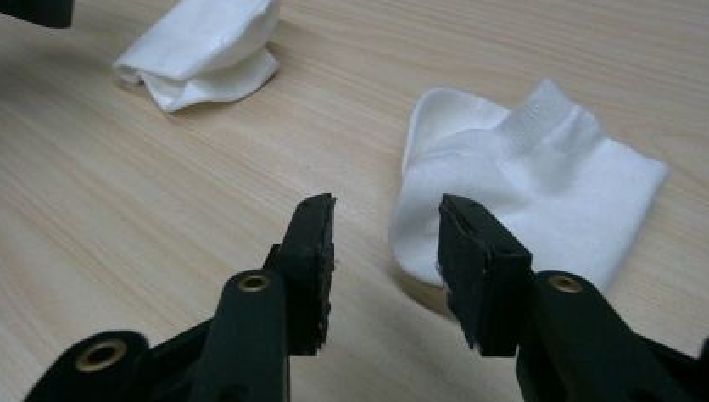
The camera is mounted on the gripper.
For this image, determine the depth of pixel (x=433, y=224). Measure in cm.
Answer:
~13.1 cm
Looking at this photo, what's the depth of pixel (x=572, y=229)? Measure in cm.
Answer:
~12.9 cm
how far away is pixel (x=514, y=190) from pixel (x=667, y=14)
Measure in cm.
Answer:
~18.4 cm
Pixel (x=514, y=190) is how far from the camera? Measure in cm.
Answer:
~13.5 cm
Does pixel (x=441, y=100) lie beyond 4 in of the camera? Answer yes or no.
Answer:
yes
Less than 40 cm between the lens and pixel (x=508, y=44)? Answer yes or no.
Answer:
yes
